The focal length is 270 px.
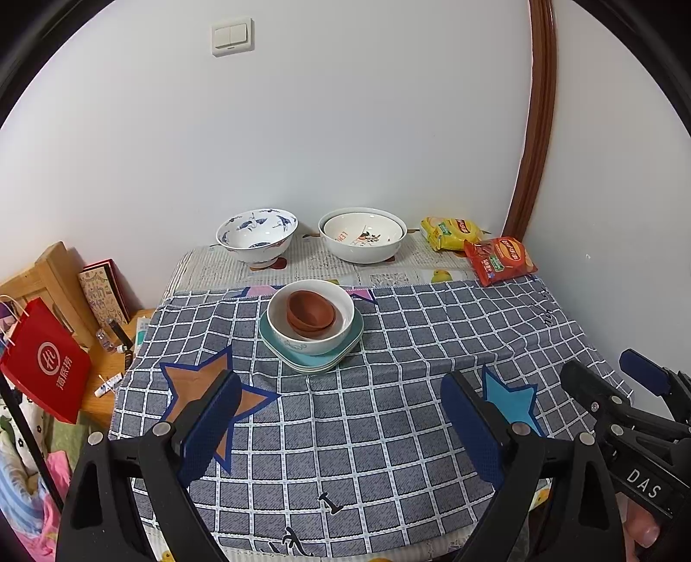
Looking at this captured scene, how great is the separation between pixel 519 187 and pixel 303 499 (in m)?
0.936

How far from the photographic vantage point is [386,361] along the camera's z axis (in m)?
0.383

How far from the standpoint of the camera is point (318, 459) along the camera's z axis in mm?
281

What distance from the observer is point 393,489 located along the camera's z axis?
0.254 metres

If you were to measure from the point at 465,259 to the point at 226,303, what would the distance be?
562mm

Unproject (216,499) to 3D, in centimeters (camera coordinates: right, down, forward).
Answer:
(-15.3, 24.2, 22.9)

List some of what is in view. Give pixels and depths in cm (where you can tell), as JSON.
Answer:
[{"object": "large white bowl", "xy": [363, 235], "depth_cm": 64.8}, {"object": "blue-patterned bowl", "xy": [256, 235], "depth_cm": 61.3}, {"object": "red paper bag", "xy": [43, 363]}, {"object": "checked tablecloth", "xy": [388, 410], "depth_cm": 33.5}, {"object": "wooden box", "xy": [52, 277]}, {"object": "yellow snack bag", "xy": [451, 234], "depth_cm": 60.8}]

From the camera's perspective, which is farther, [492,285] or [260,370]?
[492,285]

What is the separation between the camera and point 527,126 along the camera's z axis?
520 millimetres

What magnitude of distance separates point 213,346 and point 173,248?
42.4 cm

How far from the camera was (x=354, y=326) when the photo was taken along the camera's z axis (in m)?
0.397

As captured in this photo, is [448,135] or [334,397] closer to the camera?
[334,397]

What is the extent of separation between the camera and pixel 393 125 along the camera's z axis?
52.8cm

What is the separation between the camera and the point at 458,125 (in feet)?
1.752

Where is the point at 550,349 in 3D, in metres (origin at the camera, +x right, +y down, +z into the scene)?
(0.409, 0.095, 0.396)

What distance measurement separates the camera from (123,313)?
63.8 cm

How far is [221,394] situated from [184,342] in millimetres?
375
